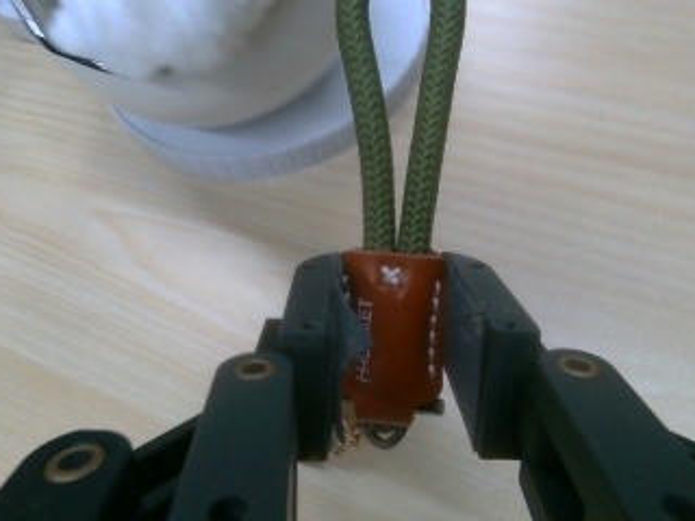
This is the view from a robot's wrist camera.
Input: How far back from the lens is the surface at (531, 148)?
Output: 20.8 cm
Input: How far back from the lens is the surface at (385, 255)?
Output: 8.2 cm
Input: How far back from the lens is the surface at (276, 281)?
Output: 19.7 cm
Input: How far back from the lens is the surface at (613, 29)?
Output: 23.1 cm
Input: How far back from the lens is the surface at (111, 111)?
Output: 24.7 cm
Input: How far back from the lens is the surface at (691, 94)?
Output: 21.1 cm
